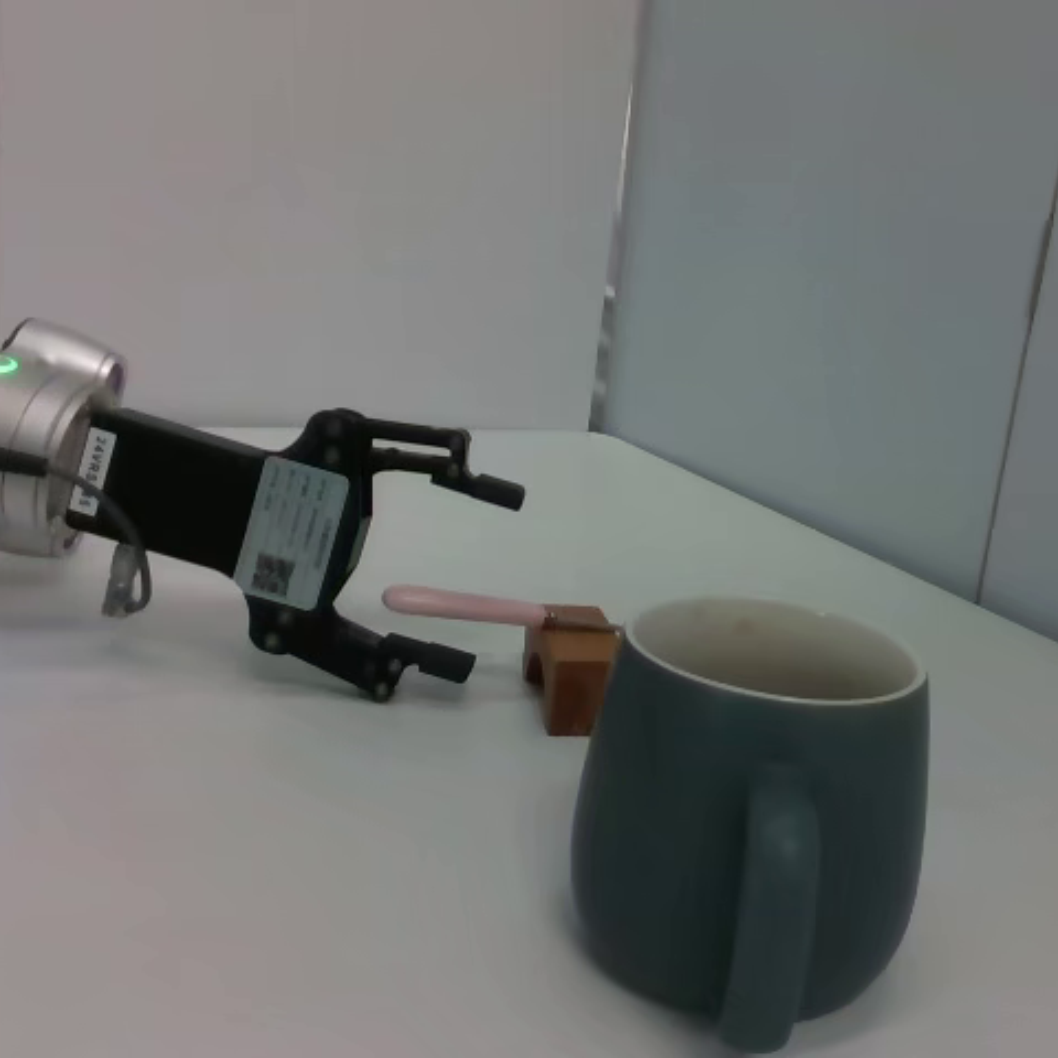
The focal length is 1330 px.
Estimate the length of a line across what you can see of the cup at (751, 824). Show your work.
True size ≈ 8.8 cm
Endpoints: (581, 793), (919, 855)
Size in pixels = sqrt((919 - 581)^2 + (855 - 793)^2) = 344 px
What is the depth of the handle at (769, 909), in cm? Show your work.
True size ≈ 1.6 cm
Endpoints: (739, 905), (814, 915)
Size in pixels = sqrt((814 - 739)^2 + (915 - 905)^2) = 76 px
Distance = focal length * true size / size in pixels = 1330 * 1.6 / 76 = 28.0 cm
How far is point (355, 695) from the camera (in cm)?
49.9
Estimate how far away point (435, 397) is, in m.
0.974
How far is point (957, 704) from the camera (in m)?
0.583
